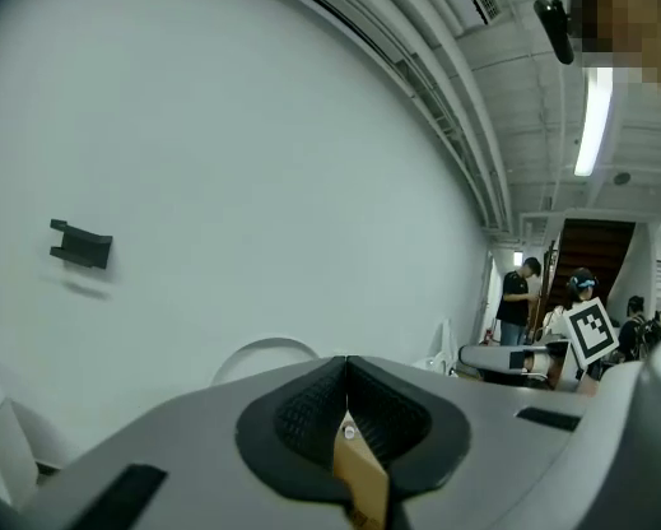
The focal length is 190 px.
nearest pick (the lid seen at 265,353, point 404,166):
The lid seen at 265,353.
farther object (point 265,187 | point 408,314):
Point 408,314.
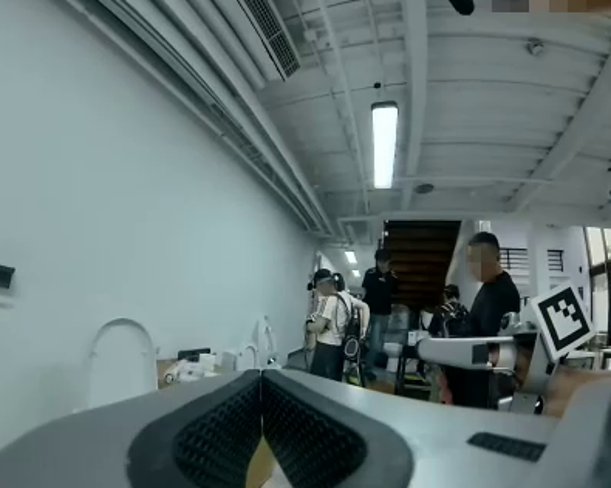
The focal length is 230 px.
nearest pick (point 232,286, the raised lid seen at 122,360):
The raised lid seen at 122,360.
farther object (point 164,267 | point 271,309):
Point 271,309.
